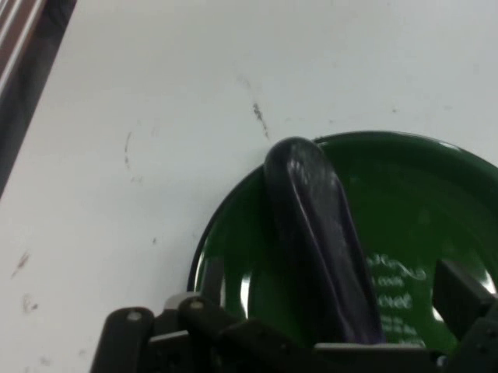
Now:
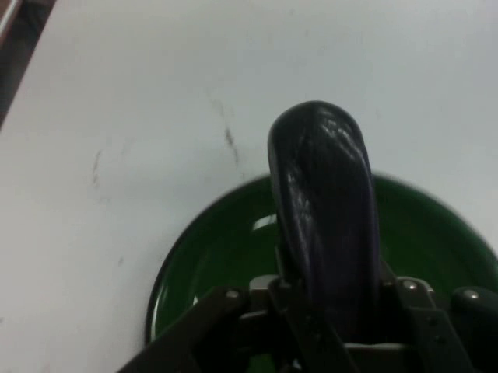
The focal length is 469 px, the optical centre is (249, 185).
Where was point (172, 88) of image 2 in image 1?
[198, 69]
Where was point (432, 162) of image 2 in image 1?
[472, 123]
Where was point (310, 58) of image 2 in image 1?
[337, 28]
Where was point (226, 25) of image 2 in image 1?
[249, 2]
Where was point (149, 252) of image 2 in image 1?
[185, 230]
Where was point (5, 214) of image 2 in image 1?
[42, 201]
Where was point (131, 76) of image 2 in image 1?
[156, 59]
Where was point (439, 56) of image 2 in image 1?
[471, 16]
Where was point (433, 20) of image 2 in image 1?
out of view
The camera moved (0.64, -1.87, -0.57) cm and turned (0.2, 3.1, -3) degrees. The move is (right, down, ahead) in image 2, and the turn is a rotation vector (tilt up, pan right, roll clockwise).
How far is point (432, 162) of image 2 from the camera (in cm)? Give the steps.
Match in image 1: (472, 123)
Lens distortion: small
Corrected for the turn = (472, 123) rotated by (-0.2, -3.1, 3) degrees = (444, 137)
Disparity in y = 137 - 162 = -25 px
Pixels from centre = 137 - 185 = -48 px
Depth = (focal length × move down - pixels from centre × move ahead) / disparity = (469 × (-1.87) - (-48) × (-0.57)) / (-25) = (-877.03 - 27.36) / (-25) = -904.39 / (-25) = 36.2 cm
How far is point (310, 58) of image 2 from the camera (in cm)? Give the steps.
Match in image 1: (337, 28)
Lens distortion: small
Corrected for the turn = (337, 28) rotated by (-0.2, -3.1, 3) degrees = (319, 35)
Disparity in y = 35 - 58 = -23 px
Pixels from centre = 35 - 185 = -150 px
Depth = (focal length × move down - pixels from centre × move ahead) / disparity = (469 × (-1.87) - (-150) × (-0.57)) / (-23) = (-877.03 - 85.5) / (-23) = -962.53 / (-23) = 41.8 cm
